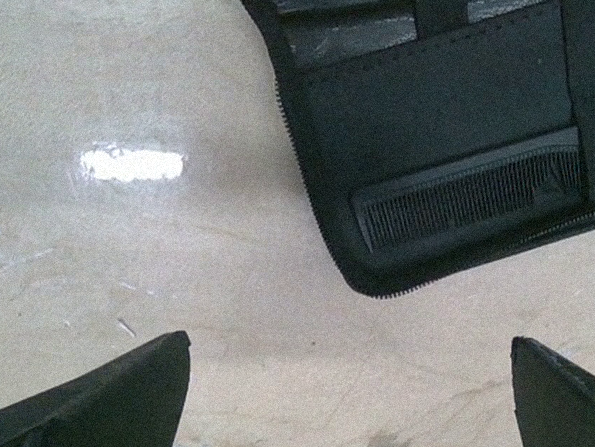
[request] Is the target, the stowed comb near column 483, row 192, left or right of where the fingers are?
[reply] Right
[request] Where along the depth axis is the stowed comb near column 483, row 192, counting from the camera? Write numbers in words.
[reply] Two hundred eleven millimetres
